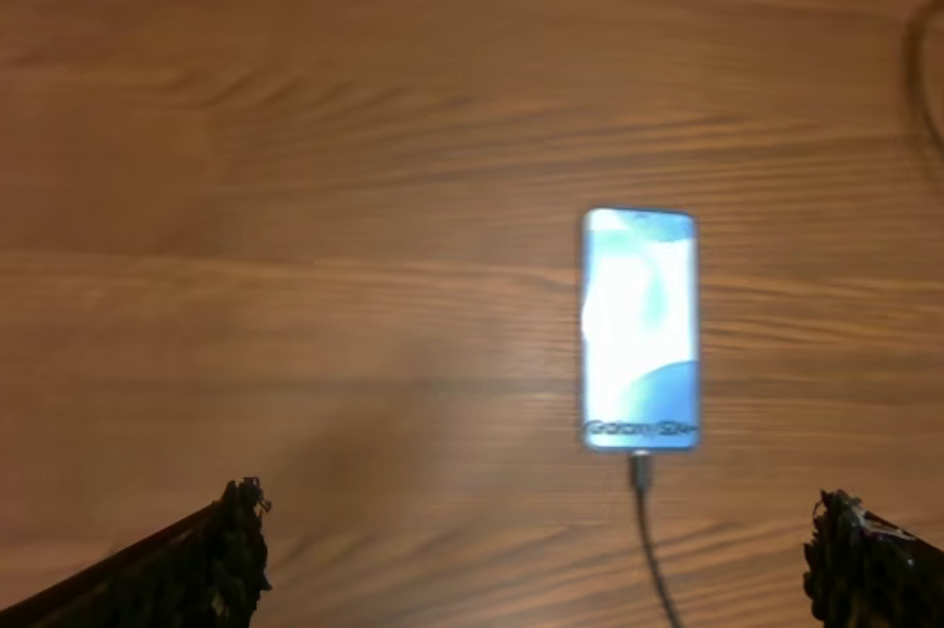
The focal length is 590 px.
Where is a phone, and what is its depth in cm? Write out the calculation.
Pixel: (641, 280)
Opposite edges: (639, 210), (639, 449)
Apparent size = 449 − 210 = 239 px
Actual size ≈ 15.6 cm
Distance = focal length × actual size ÷ apparent size = 590 × 15.6 ÷ 239 = 38.5 cm
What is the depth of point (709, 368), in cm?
39.0
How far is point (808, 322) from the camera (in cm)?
40.7
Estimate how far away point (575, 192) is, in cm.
39.5
